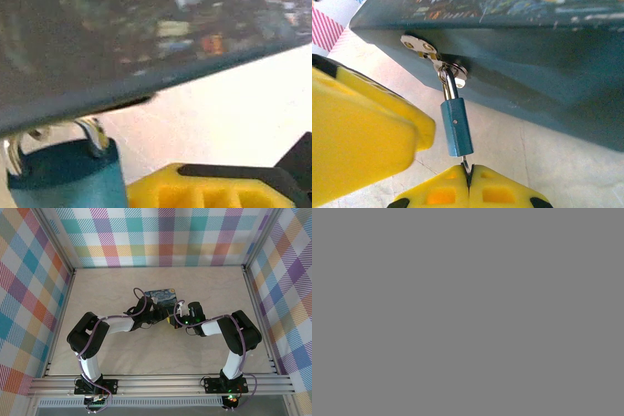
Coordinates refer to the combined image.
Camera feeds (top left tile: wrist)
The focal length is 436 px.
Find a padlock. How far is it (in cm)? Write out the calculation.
Position in the image: (67, 186)
Edges: (13, 199), (122, 167)
Apparent size = √((122 − 13)² + (199 − 167)²) = 114 px
Physical size ≈ 2.6 cm
Distance = focal length × physical size / apparent size = 436 × 2.6 / 114 = 9.9 cm
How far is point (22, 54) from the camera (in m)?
0.057
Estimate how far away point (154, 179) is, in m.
0.131
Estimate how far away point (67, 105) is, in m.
0.062
